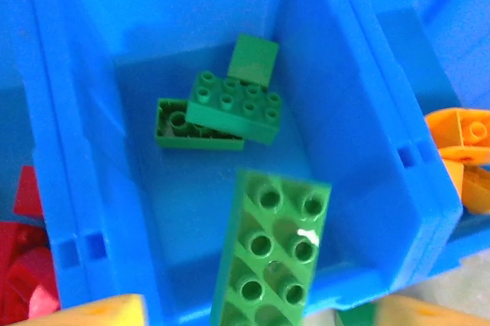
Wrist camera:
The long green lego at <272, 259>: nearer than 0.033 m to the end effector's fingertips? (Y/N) Y
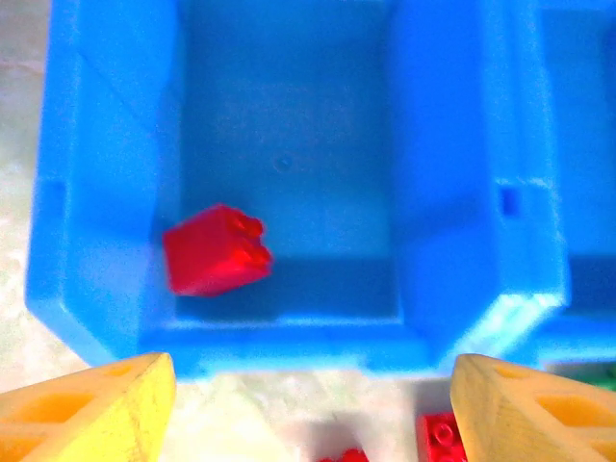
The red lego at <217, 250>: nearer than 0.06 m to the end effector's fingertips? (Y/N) N
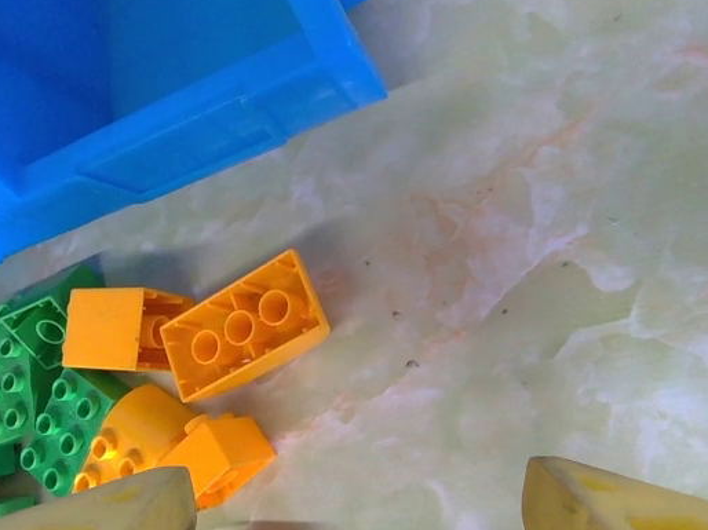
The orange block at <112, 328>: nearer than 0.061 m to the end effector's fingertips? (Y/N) N
